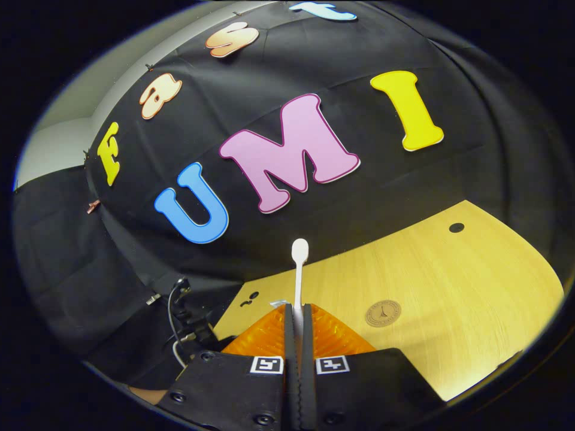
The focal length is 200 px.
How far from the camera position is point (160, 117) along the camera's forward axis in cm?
52.9

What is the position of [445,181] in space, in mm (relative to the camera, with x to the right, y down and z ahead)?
(570, -148, 509)

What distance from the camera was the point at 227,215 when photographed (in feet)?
2.251

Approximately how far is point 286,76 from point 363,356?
679mm

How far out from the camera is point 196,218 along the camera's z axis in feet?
2.307

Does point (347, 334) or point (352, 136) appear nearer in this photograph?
point (347, 334)

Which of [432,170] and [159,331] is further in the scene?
[159,331]

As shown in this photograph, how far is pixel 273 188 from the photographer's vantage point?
616 mm

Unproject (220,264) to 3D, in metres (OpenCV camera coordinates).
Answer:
(-0.314, 0.255, 0.829)

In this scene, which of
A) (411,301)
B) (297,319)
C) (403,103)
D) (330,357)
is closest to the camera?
(330,357)

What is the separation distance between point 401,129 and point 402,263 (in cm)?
46.9

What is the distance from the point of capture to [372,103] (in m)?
0.442

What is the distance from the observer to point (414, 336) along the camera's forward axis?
0.830ft

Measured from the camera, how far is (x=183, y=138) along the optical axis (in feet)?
1.834

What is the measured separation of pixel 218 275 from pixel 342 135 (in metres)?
0.861

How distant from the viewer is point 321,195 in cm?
61.0

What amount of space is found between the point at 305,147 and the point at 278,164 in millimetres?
103

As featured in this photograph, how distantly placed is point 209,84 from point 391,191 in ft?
2.454

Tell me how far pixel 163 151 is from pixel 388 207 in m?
0.853

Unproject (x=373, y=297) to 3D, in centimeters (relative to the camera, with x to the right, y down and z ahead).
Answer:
(23.2, 25.1, 43.8)

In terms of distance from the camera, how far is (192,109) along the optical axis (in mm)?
512

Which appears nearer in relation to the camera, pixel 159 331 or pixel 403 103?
pixel 403 103

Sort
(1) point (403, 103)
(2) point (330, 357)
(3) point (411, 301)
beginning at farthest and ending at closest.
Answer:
(1) point (403, 103), (3) point (411, 301), (2) point (330, 357)
